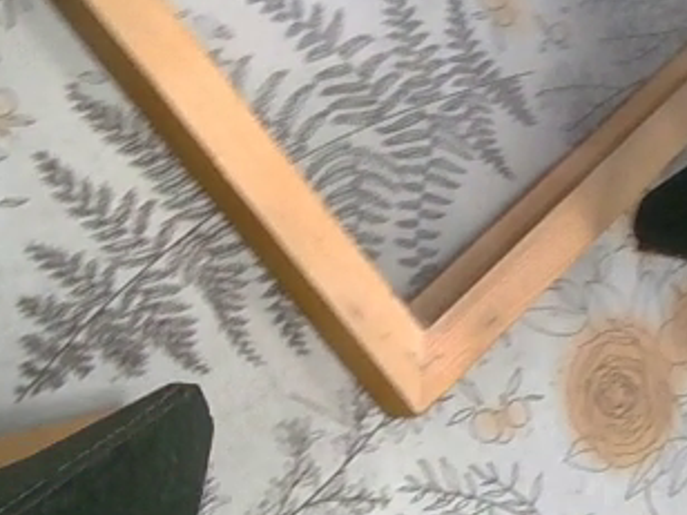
Input: What's the distance to the surface at column 324, row 139 from the camera position? Answer in millimeters. No need to be exact. Format: JSON
Output: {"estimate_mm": 256}
Input: What's the distance to the surface at column 242, row 511 from the camera position? Answer in millimeters. No need to be exact. Format: JSON
Output: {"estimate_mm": 233}
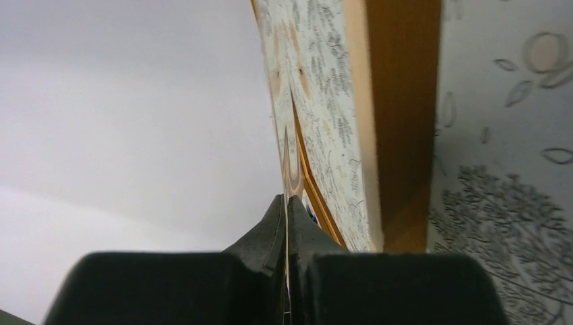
Input: What's the distance to the surface at column 516, row 113 from the camera position? Answer in millimeters. No need to be exact. Format: JSON
Output: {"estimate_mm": 61}
Input: What's the distance to the surface at column 334, row 227 from the camera position? Answer in millimeters. No need to be exact. Format: JSON
Output: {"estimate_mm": 404}
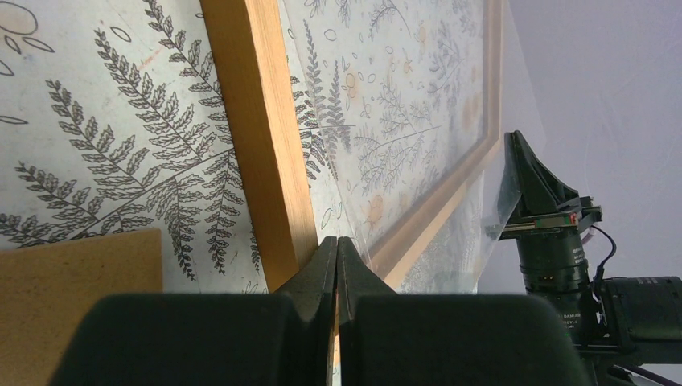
Input: What's the distance to the surface at column 104, row 150 from the camera position? Answer in millimeters. No need to be exact. Format: JSON
Output: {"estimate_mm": 92}
Input: What's the distance to the surface at column 625, row 152 from the camera position? Answer in millimeters. No need to be exact. Format: JSON
Output: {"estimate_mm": 472}
